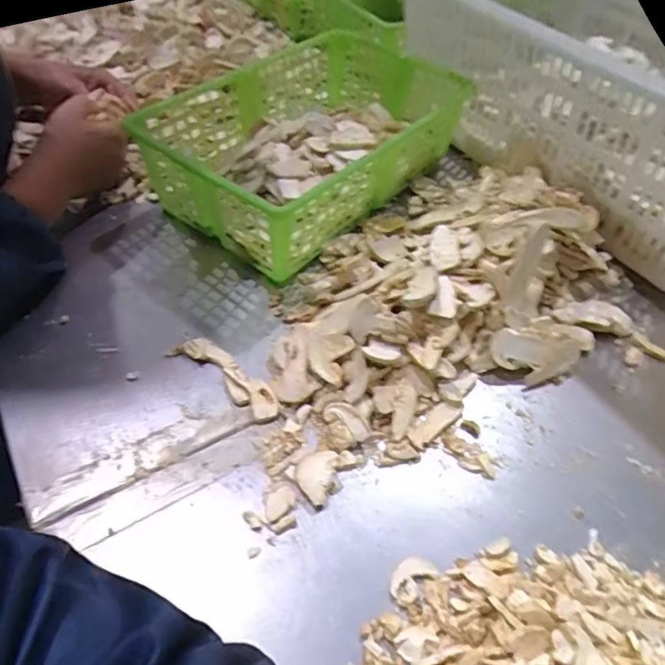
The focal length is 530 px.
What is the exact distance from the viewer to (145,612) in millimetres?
281

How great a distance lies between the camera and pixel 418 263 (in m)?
0.505

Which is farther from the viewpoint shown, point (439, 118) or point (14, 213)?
point (439, 118)

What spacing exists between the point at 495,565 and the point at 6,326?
0.452 m

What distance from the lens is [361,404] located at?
428 mm

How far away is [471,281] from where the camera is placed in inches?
19.07

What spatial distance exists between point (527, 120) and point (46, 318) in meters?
0.537

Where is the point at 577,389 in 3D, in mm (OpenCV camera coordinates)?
(217, 50, 470)

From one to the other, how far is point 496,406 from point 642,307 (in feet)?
0.724

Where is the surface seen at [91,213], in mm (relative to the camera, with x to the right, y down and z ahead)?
(-274, -136, 605)

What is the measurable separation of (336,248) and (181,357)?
0.192 m

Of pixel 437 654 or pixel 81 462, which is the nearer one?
pixel 437 654

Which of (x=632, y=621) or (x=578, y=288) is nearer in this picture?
(x=632, y=621)

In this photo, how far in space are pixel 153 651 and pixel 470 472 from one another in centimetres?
25.1

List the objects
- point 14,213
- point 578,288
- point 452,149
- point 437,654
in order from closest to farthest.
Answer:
point 437,654, point 14,213, point 578,288, point 452,149

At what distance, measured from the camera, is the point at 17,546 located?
10.76 inches

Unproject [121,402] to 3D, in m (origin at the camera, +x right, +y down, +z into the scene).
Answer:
(-0.175, 0.058, 0.441)

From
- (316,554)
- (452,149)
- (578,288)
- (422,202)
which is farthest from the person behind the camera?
(452,149)

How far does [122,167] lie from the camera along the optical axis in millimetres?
653

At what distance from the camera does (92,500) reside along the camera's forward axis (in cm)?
38.6

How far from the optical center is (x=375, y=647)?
1.074ft

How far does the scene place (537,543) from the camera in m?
0.376

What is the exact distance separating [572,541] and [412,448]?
0.421 ft
